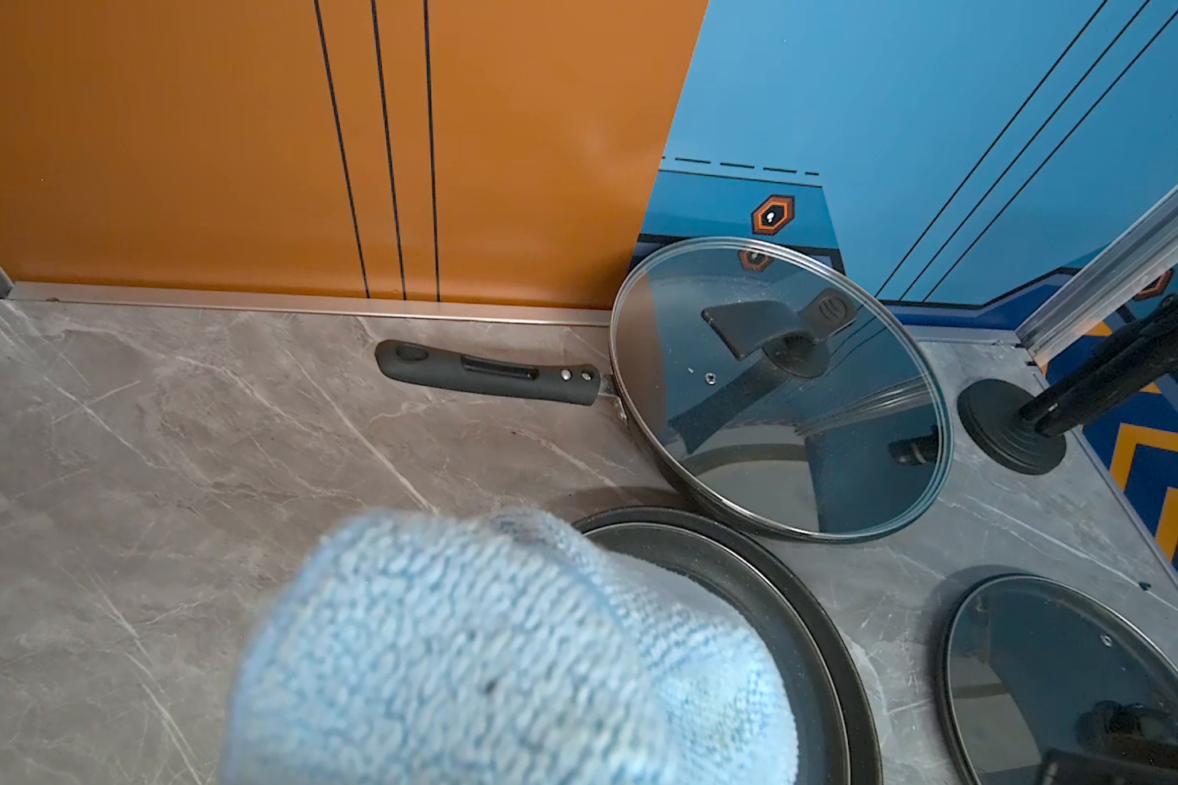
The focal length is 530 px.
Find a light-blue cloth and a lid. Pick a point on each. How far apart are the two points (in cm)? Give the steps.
Light-blue cloth: at (485, 676), depth ≈ 7.2 cm
Lid: at (718, 375), depth ≈ 48.4 cm
Difference in the image plane ≈ 17.2 cm
Depth difference = 48.4 − 7.2 = 41.2 cm
Total distance = √(difference in the image plane² + depth difference²) = √(17.2² + 41.2²) = 44.6 cm
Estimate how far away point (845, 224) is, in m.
0.567
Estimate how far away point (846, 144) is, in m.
0.493
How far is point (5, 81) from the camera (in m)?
0.377
